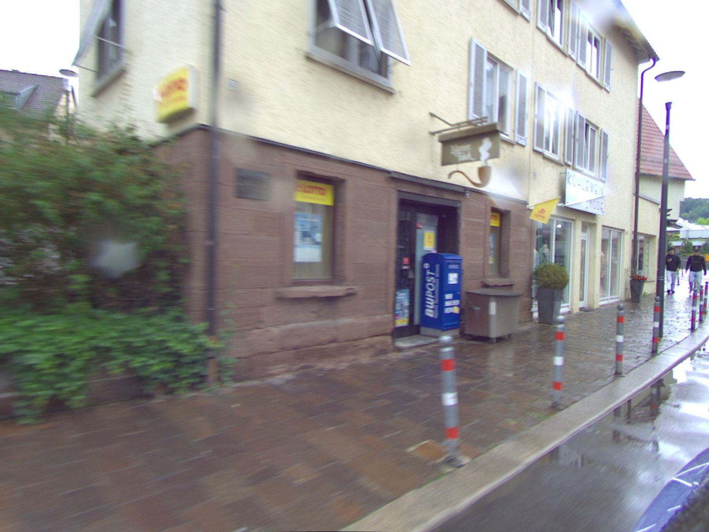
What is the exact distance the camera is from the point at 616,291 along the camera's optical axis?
1560 cm

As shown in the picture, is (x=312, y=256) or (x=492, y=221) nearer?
(x=312, y=256)

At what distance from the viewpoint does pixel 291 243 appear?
5.19 meters

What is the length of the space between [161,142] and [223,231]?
1.35m

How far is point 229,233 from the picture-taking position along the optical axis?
4629 mm

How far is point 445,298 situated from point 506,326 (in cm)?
129

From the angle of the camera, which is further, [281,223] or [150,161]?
[281,223]

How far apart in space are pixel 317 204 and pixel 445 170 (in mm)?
2650

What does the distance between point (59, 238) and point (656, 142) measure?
3020 centimetres

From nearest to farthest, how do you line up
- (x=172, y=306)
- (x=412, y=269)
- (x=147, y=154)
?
(x=172, y=306), (x=147, y=154), (x=412, y=269)

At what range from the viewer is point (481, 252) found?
8.42m

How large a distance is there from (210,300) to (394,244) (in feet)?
13.8

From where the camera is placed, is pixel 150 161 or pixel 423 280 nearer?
pixel 150 161

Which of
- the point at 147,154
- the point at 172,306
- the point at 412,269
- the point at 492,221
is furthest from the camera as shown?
the point at 492,221

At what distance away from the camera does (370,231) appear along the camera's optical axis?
243 inches

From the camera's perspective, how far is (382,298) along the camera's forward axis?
6.40m

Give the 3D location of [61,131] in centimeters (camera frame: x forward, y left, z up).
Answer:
(418, 288, 127)

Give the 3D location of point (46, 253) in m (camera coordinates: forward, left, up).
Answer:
(4.21, 3.05, 0.12)

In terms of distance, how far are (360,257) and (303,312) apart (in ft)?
3.88

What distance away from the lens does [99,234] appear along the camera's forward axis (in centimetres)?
397

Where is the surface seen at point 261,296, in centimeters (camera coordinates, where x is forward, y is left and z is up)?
(494, 105, -33)

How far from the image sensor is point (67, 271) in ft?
12.8

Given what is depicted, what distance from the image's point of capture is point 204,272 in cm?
440
